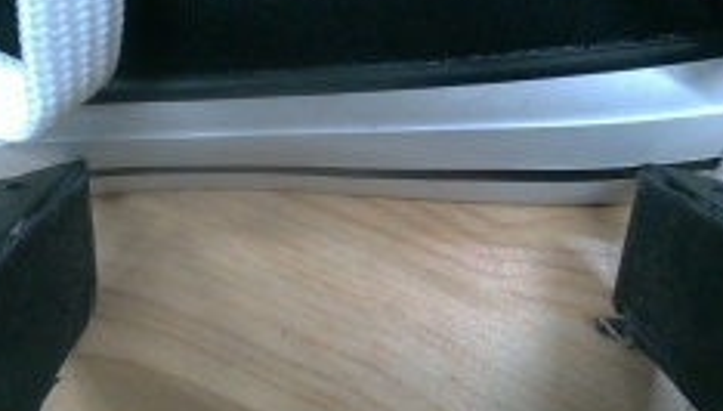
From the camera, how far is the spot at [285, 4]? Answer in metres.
0.078 metres

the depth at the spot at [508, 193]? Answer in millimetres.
106 millimetres

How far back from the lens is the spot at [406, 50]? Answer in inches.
3.3 inches

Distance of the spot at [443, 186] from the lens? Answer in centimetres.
10.4 centimetres

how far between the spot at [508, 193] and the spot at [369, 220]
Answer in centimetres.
2.2 centimetres

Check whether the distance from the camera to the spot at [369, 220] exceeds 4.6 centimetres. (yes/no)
yes

